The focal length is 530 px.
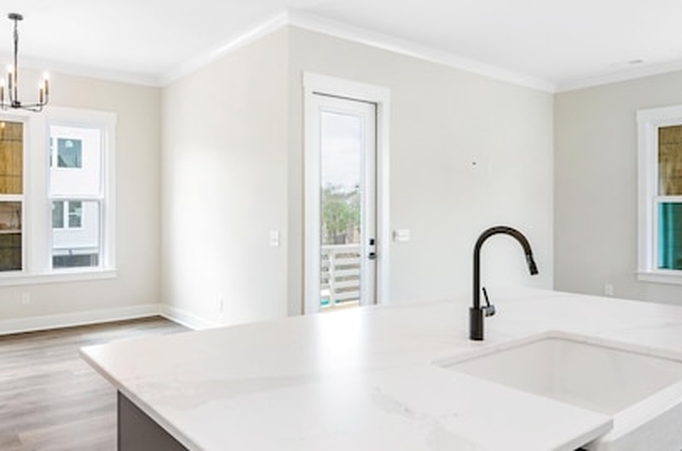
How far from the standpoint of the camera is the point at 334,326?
185 centimetres

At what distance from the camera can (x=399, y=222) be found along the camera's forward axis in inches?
194

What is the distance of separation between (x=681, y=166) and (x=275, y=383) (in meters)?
6.03

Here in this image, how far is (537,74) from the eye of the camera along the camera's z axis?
629 centimetres

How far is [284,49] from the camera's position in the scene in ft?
13.4

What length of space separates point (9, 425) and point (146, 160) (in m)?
3.55

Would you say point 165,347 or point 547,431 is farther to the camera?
point 165,347

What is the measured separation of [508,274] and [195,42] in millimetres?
4158

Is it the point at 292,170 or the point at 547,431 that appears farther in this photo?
the point at 292,170

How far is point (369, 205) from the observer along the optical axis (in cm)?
482

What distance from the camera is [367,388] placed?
124 cm

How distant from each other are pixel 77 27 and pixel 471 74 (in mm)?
3833

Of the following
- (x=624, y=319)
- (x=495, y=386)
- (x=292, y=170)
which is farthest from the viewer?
(x=292, y=170)

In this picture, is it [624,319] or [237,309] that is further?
[237,309]

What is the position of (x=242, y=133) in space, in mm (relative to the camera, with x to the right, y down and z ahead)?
(-882, -816, 4589)

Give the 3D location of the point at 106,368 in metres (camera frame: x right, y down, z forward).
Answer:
(-0.61, 0.37, 1.31)

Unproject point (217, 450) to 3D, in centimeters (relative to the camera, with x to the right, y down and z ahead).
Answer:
(-22, 39, 90)

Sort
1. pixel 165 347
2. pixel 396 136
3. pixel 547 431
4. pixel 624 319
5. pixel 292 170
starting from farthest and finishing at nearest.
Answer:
pixel 396 136
pixel 292 170
pixel 624 319
pixel 165 347
pixel 547 431

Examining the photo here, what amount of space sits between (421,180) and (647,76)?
9.36 ft

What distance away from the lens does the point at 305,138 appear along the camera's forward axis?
421cm

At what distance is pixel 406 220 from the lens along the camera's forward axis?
5001mm

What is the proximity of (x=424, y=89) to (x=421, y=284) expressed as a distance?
1.84m

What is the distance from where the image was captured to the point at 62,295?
17.3ft
